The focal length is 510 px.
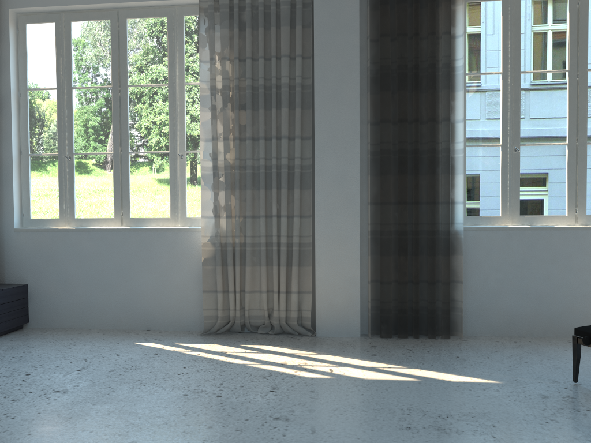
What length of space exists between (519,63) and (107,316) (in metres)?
4.21

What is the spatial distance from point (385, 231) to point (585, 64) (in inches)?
84.8

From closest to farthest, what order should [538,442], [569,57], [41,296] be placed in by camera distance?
[538,442], [569,57], [41,296]

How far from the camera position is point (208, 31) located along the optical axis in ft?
14.3

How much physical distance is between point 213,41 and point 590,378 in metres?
3.77

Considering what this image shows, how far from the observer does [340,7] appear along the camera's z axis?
4.21 meters

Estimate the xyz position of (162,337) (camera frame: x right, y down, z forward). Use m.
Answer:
(-1.13, 0.93, 4.34)

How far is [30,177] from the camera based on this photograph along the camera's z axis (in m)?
4.79

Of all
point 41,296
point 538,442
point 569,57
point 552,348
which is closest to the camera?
point 538,442

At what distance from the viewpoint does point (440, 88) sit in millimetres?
4243

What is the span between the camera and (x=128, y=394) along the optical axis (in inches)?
117

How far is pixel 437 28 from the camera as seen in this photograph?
13.9 ft

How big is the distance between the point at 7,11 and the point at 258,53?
2.37m

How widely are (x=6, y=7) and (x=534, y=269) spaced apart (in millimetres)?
5188

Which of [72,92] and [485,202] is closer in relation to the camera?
[485,202]

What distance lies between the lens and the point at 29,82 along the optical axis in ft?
15.6

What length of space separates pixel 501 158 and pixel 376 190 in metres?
1.09

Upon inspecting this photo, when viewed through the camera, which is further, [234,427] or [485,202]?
[485,202]

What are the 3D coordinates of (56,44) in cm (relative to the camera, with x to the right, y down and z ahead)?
(-220, -169, 471)

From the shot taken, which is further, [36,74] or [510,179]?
[36,74]

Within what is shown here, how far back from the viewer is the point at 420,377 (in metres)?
3.24

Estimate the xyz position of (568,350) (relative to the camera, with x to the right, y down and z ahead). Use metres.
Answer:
(2.05, 0.92, 3.84)

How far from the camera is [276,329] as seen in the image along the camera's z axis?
4353mm
